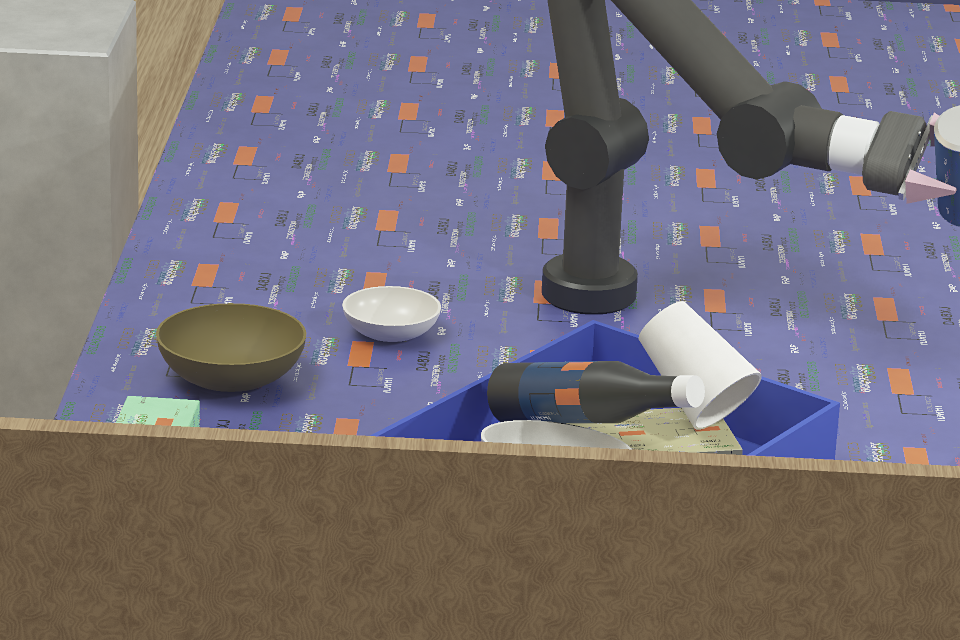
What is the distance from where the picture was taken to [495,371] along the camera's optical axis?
113.14 inches

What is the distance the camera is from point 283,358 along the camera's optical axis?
3.002 metres

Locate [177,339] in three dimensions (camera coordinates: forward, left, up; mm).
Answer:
(3085, 319, -21)

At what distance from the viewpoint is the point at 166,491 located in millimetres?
2228

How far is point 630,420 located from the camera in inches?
114.50

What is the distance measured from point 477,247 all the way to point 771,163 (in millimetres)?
506

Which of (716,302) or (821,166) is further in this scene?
(716,302)

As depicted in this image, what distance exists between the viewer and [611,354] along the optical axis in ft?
9.986

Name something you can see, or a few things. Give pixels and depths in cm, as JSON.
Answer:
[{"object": "cup", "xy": [700, 357], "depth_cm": 285.2}]

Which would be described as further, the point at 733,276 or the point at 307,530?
the point at 733,276

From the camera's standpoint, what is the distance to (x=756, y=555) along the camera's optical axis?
2228mm

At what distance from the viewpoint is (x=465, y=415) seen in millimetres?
2897

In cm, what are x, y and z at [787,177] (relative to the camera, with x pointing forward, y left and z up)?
(366.5, -38.5, 17.9)

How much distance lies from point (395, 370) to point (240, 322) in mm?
175

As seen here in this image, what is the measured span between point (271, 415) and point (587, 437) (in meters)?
0.356

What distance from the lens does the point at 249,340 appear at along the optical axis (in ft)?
10.216

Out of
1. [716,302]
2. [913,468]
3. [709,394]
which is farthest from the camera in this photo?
[716,302]

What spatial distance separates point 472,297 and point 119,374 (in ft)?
1.434
